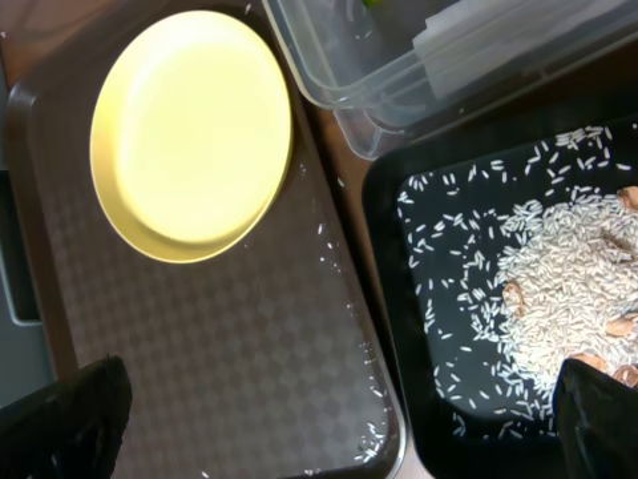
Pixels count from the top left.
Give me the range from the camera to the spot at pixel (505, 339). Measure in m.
0.246

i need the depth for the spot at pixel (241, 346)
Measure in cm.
32.2

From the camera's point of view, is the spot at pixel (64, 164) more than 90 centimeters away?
No.

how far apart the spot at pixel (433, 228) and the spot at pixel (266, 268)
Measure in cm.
12.2

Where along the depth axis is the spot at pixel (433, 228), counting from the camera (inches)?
10.4

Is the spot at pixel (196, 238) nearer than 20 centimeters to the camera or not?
No.

